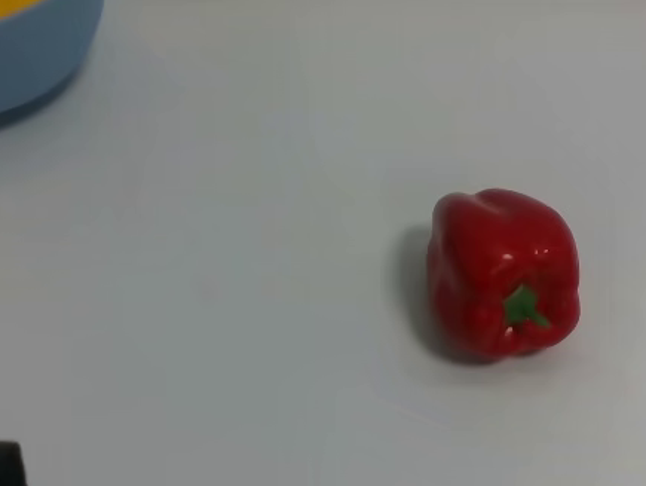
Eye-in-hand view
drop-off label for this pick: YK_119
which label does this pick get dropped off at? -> It goes to YK_119.
Please tell me the depth of the bell pepper near (502, 275) as seen from the camera. -> 41.7 cm.
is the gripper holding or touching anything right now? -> No, nothing visible
Using depth, how far is the spot at pixel (373, 351) from the bell pepper near (502, 275)? -> 8.2 cm.
Would the spot at pixel (196, 299) be farther from the viewpoint than the spot at pixel (484, 274)? -> Yes.
Can you tell how far the spot at pixel (272, 179) is from the camera? -> 54.3 cm.
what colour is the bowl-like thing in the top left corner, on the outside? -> Blue
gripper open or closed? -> Can't tell, too little of it is in view
